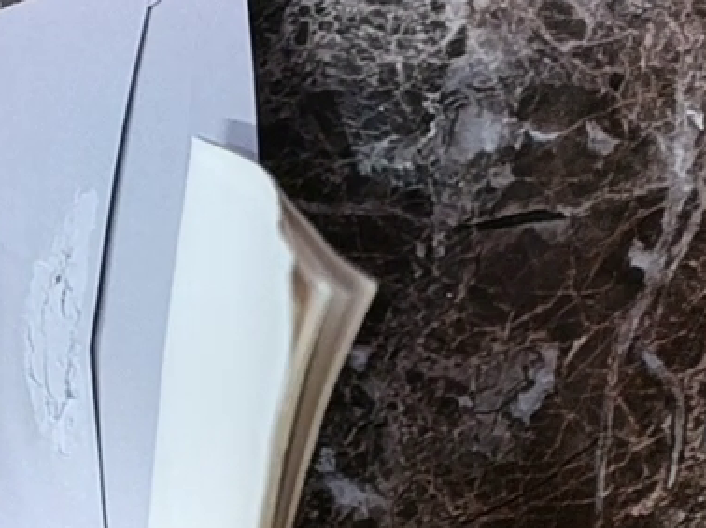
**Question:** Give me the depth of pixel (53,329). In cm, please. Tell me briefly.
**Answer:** In camera coordinates, pixel (53,329) has a depth of 17 cm.

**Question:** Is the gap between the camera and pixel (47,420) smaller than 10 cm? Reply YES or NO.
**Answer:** NO

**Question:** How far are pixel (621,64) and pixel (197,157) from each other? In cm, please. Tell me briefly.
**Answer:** The Euclidean distance from pixel (621,64) to pixel (197,157) measures 10 cm.

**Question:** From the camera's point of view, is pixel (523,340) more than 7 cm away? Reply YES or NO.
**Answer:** YES

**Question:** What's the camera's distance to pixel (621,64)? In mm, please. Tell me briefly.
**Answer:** The z-distance from the camera to pixel (621,64) is 111 mm.

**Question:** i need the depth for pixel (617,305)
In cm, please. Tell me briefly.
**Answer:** The depth of pixel (617,305) is 11 cm.

